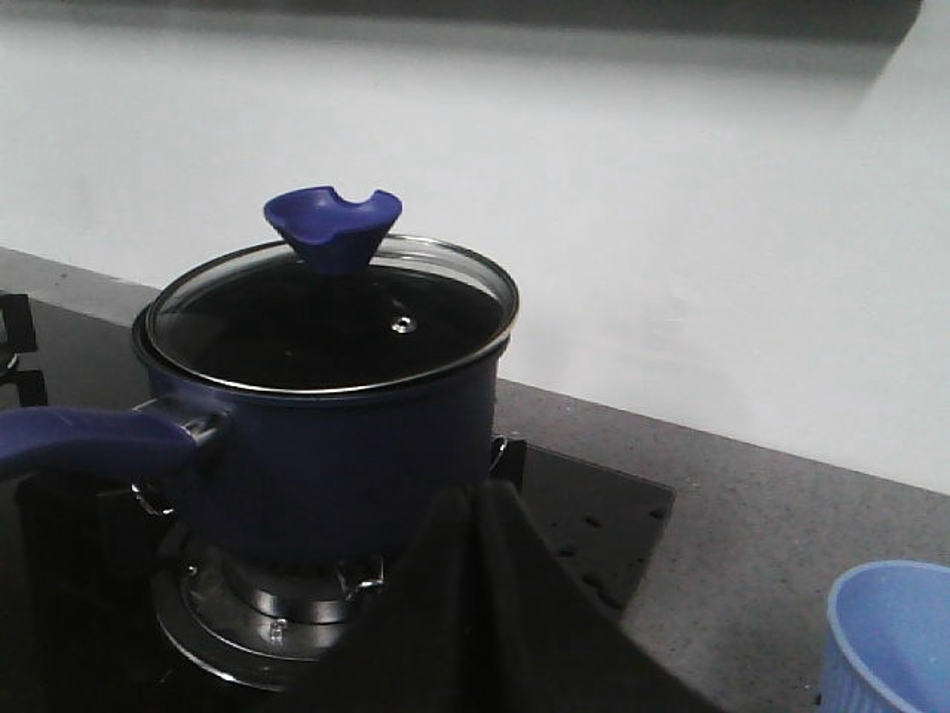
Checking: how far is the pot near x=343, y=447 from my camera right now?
I'd say 11.0 inches.
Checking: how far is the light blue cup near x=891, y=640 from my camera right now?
I'd say 10.3 inches.
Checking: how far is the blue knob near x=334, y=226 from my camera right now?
I'd say 12.9 inches.
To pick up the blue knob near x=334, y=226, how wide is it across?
Somewhere near 2.0 inches.
